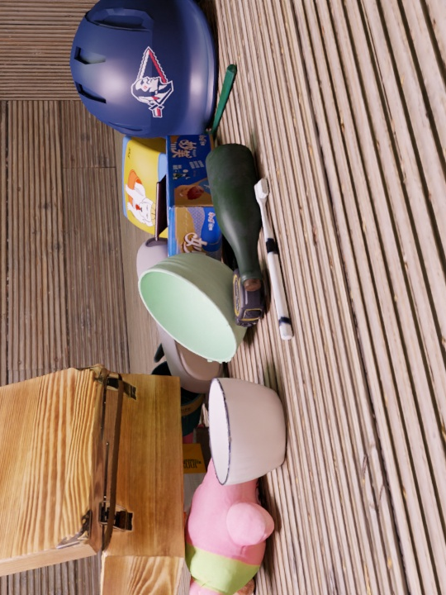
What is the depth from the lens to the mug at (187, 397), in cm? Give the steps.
Edges: (158, 362), (194, 434)
True size across the line of sight: about 12.4 cm
Size in pixels = sqrt((194 - 158)^2 + (434 - 362)^2) = 80 px
Focal length: about 760 px
Depth = focal length * true size / size in pixels = 760 * 12.4 / 80 = 117.8 cm
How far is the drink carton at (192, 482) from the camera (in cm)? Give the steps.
Edges: (185, 443), (187, 515)
True size across the line of sight: about 10.3 cm
Size in pixels = sqrt((187 - 185)^2 + (515 - 443)^2) = 72 px
Depth = focal length * true size / size in pixels = 760 * 10.3 / 72 = 108.7 cm
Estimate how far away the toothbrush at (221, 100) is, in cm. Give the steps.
Edges: (233, 64), (213, 136)
True size across the line of sight: about 10.2 cm
Size in pixels = sqrt((233 - 213)^2 + (136 - 64)^2) = 75 px
Depth = focal length * true size / size in pixels = 760 * 10.2 / 75 = 103.4 cm
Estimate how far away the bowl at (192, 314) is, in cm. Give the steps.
Edges: (196, 251), (196, 355)
True size across the line of sight: about 12.7 cm
Size in pixels = 355 - 251 = 104 px
Depth = focal length * true size / size in pixels = 760 * 12.7 / 104 = 92.8 cm
